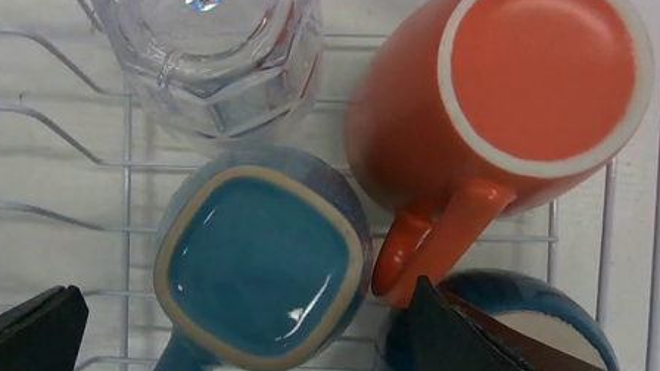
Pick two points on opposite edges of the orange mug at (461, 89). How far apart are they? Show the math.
Physical size ≈ 7.0 cm
Edges: (409, 16), (542, 203)
Size in the image = √((542 − 409)² + (203 − 16)²) = 229 px
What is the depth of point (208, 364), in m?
0.170
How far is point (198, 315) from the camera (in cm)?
15.1
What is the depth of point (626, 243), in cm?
27.1
